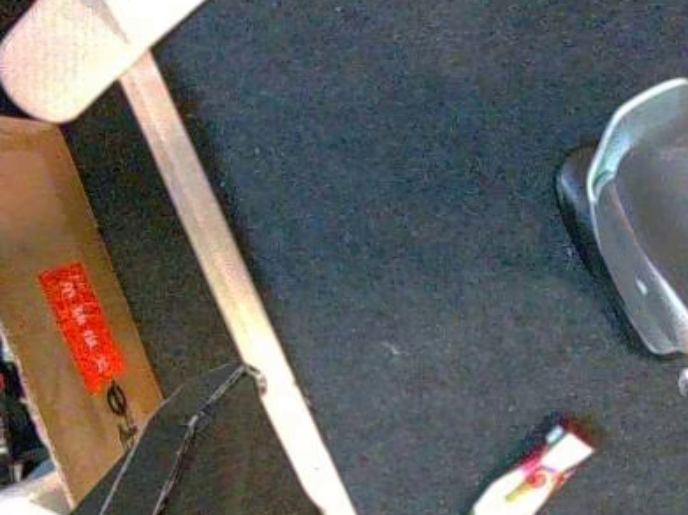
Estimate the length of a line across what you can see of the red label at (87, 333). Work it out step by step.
True span ≈ 9.2 cm
Opposite edges: (59, 269), (109, 383)
Span in pixels = √((109 − 59)² + (383 − 269)²) = 124 px
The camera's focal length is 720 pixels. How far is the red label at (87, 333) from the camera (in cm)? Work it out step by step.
Distance = focal length × true span / span in pixels = 720 × 9.2 / 124 = 53.4 cm
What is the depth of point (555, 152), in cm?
59.1
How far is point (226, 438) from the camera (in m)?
0.093
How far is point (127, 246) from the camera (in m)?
0.606
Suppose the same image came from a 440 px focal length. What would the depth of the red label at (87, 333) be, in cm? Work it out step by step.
Distance = focal length × true span / span in pixels = 440 × 9.2 / 124 = 32.6 cm
